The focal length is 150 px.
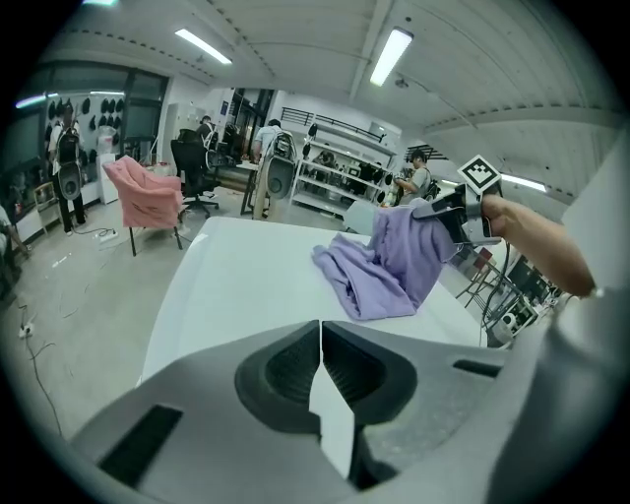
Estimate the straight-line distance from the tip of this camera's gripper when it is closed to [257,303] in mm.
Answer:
159

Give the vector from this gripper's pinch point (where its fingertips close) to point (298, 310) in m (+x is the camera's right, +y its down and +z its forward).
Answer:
(-0.040, 0.051, 0.127)

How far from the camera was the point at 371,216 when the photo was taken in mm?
2262

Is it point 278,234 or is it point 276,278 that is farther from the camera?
point 278,234

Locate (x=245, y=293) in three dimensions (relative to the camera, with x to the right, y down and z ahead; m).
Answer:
(-0.122, 0.077, 0.232)

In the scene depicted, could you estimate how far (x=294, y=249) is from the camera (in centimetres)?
38.9

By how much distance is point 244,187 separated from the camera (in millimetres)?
3198

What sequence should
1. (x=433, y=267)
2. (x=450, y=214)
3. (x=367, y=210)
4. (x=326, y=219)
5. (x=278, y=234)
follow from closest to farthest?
(x=450, y=214), (x=433, y=267), (x=278, y=234), (x=367, y=210), (x=326, y=219)

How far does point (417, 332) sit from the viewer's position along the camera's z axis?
0.849 ft

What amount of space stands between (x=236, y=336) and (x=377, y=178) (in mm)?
3538

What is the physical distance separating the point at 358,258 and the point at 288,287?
0.579 ft

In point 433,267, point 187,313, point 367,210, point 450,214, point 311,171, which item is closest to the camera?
point 187,313

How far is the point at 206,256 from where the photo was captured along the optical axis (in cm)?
26.6

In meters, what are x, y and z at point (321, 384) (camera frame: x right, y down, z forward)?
(0.005, 0.172, 0.149)

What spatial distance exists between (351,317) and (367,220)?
89.09 inches

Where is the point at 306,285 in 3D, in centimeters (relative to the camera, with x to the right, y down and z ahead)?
(-2.2, 7.5, 29.1)

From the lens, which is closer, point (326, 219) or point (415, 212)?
point (415, 212)

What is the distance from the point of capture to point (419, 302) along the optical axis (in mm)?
301

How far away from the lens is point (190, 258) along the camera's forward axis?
0.24m

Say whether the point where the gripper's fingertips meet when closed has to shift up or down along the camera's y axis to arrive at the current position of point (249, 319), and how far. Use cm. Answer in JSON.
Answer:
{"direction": "down", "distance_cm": 5.2}

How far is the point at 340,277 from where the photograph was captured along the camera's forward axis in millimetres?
320

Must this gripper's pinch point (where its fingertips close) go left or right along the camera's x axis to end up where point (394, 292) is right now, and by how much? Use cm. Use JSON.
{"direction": "right", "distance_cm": 16.4}

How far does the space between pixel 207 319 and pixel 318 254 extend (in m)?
0.27

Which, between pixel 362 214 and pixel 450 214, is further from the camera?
pixel 362 214

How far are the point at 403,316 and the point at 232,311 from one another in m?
0.34

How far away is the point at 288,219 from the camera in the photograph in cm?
257.7

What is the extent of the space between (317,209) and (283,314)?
3499 millimetres
